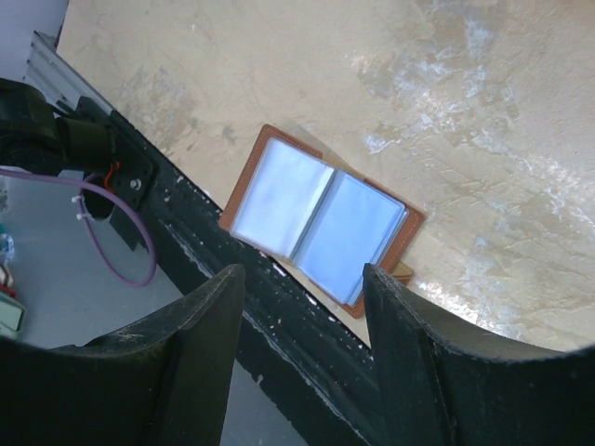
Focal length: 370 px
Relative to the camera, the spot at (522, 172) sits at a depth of 24.0 centimeters.
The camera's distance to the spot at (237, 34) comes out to 36.6 centimeters.
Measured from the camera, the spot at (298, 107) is 33.0 centimeters away.
